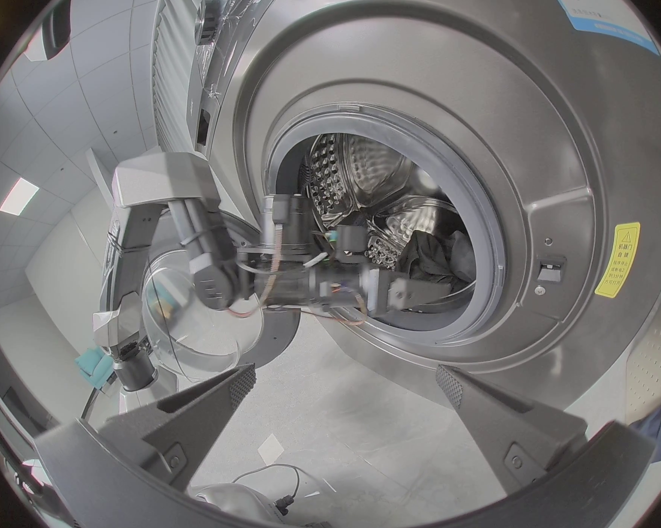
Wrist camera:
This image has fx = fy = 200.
Input: how far is the surface at column 165, row 270 from the surface at column 297, row 284 in real life
Report lengths in m. Digits only.
Output: 0.336
Input: Which one's further back, the surface at column 485, row 126 or the surface at column 474, row 364?
Output: surface at column 474, row 364
Input: Kindly provide the distance between the surface at column 485, row 126 and the surface at column 409, row 415. Report lengths in m. Digits only.
Output: 0.580
Input: How much distance separates the camera from the surface at column 165, row 270 (m)? Digits only.
Output: 0.332
Input: Range to the surface at column 297, row 284 (m)? Digits only.
Output: 0.196
Input: Tell me if the surface at column 232, row 199 is beyond 0.6 m from the camera. Write 1 for yes and 0 for no.
Output: 0
Input: Which is farther out, the surface at column 181, row 276 or the surface at column 409, row 415?
Output: surface at column 409, row 415
